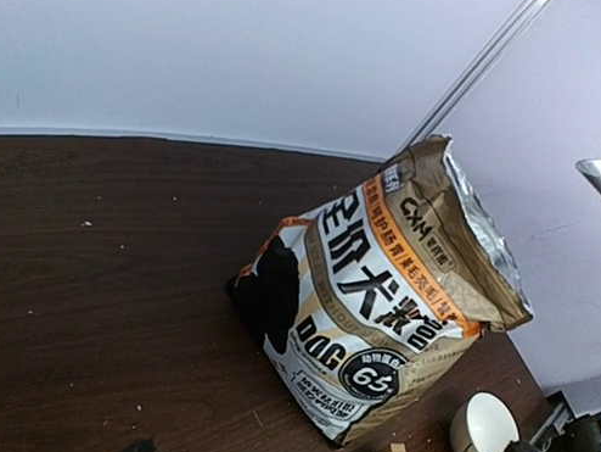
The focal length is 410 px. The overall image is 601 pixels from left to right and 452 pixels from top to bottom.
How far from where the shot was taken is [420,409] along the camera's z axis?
1.725 ft

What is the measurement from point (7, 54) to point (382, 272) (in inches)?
21.38

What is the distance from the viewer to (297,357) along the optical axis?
372 millimetres

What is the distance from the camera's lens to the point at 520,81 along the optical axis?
0.807 metres

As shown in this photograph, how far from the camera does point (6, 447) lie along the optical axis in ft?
0.862

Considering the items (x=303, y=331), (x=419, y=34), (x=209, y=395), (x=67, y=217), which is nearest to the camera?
(x=303, y=331)

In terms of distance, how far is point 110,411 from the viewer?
339mm

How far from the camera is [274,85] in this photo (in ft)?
2.315

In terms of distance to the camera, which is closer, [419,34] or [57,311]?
[57,311]

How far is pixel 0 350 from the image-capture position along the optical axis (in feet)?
1.038

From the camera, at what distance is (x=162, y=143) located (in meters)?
0.640

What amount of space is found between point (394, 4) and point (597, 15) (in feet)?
1.537

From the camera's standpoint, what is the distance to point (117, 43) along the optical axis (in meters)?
0.506

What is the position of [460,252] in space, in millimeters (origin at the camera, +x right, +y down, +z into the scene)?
(125, 20, 303)

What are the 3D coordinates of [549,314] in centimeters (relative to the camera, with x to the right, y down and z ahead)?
(54.1, 18.7, 76.4)

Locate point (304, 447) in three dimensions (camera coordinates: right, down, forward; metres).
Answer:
(0.002, 0.246, 0.411)

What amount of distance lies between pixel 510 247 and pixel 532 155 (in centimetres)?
21.5

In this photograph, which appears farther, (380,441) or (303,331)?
(380,441)

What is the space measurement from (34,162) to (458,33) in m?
0.825

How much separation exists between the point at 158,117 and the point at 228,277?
12.13 inches

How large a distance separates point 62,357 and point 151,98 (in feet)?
1.378

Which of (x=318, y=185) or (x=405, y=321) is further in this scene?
(x=318, y=185)

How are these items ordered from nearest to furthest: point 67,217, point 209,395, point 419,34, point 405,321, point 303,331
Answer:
point 405,321 < point 303,331 < point 209,395 < point 67,217 < point 419,34
